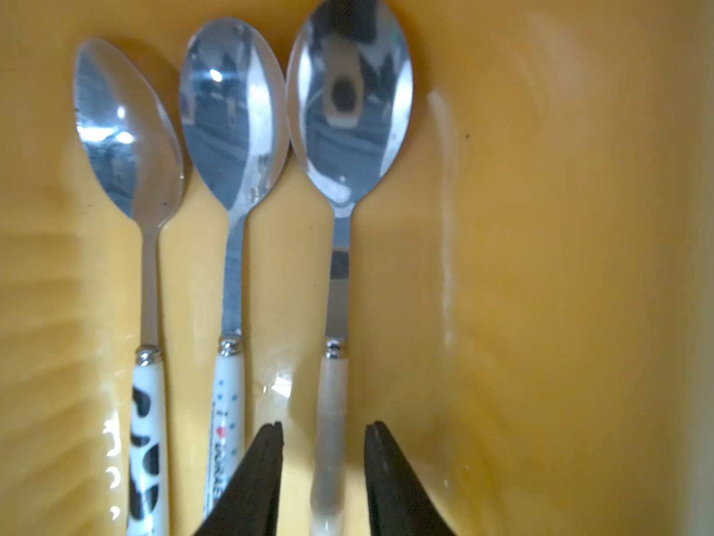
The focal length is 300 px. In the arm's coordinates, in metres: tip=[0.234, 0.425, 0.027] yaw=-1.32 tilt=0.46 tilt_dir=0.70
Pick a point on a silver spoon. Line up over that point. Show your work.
Silver spoon: at (350, 62)
Spot straight below the gripper: (326, 432)
Offset right in the picture ≈ 0.008 m
Offset up in the picture ≈ 0.102 m
Picture right, in the arm's axes = (cos(yaw), sin(yaw)) = (cos(-1.32), sin(-1.32)) = (0.248, -0.969)
Picture up, in the arm's axes = (-sin(yaw), cos(yaw)) = (0.969, 0.248)
Move = offset right * picture right + offset up * picture up = 0.008 * (0.248, -0.969) + 0.102 * (0.969, 0.248) = (0.101, 0.018) m
Target = tip + move = (0.234, 0.425) + (0.101, 0.018) = (0.335, 0.443) m
Length of the move = sqrt(0.101^2 + 0.018^2) = 0.103 m
Lined up to begin with (within 0.02 m)? 0.103 >= 0.02, so no
